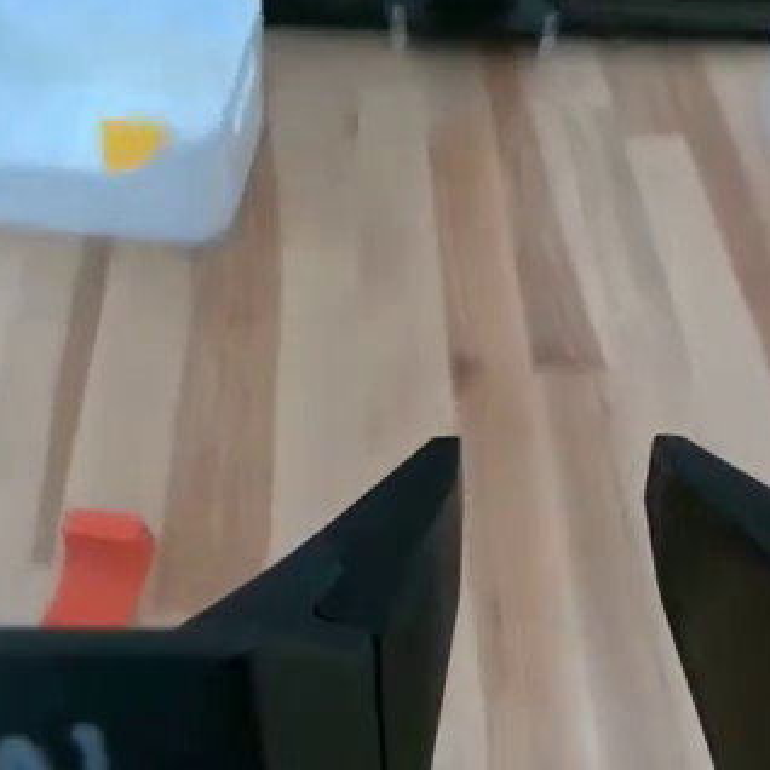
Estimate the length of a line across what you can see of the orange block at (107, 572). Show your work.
Real size ≈ 3.4 cm
Edges: (59, 563), (147, 581)
Apparent size = √((147 − 59)² + (581 − 563)²) = 90 px
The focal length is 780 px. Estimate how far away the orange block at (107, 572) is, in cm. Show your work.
Distance = focal length × real size ÷ apparent size = 780 × 3.4 ÷ 90 = 29.5 cm
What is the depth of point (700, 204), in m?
0.499
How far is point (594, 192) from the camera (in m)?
0.494
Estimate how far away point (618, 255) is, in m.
0.465
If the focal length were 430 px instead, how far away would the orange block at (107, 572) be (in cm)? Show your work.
Distance = focal length × real size ÷ apparent size = 430 × 3.4 ÷ 90 = 16.2 cm
